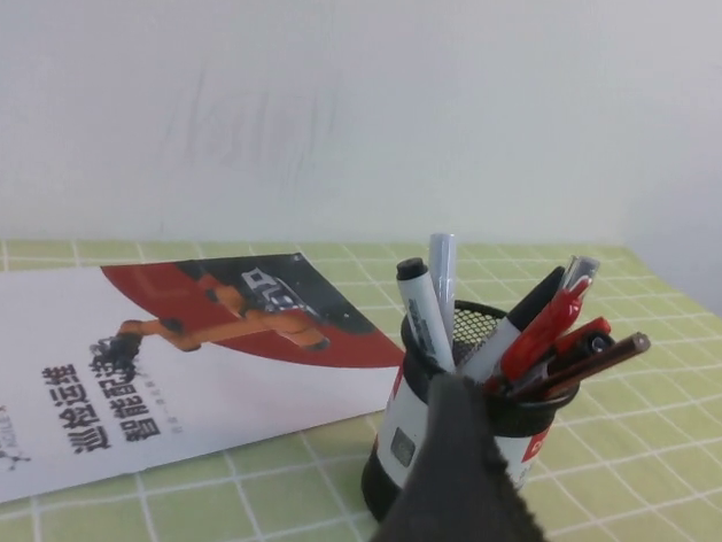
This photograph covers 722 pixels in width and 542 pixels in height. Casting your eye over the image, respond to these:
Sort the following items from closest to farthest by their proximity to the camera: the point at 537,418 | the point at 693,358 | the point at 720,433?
the point at 537,418 < the point at 720,433 < the point at 693,358

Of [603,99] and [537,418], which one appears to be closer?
[537,418]

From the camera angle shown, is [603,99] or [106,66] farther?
[603,99]

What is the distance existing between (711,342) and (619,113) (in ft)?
0.857

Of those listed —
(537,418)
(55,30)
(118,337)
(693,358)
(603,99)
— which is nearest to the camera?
(537,418)

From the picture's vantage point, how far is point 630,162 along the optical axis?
0.808 m

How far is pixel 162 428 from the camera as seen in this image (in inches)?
15.05

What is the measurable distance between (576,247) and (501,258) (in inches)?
5.63

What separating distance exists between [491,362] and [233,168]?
350 millimetres

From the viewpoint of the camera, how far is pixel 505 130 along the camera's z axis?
2.311 ft

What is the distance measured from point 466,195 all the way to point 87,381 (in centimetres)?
44.3

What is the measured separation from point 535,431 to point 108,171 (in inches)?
15.33

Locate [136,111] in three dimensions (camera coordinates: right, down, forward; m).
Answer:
(-0.172, -0.122, 0.534)

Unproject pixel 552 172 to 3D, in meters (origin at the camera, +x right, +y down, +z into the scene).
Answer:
(0.208, -0.107, 0.763)

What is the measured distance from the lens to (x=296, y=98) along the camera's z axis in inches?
23.18

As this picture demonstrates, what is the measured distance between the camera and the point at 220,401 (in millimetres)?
415

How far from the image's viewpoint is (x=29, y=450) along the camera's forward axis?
346mm

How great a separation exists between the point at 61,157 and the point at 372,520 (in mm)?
521

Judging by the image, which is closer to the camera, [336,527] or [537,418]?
[336,527]

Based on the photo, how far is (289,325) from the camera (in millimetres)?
513

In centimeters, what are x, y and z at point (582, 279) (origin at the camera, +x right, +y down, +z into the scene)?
(9.3, 0.4, 29.3)

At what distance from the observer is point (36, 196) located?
1.740ft

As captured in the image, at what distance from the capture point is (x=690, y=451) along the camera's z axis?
0.486 metres
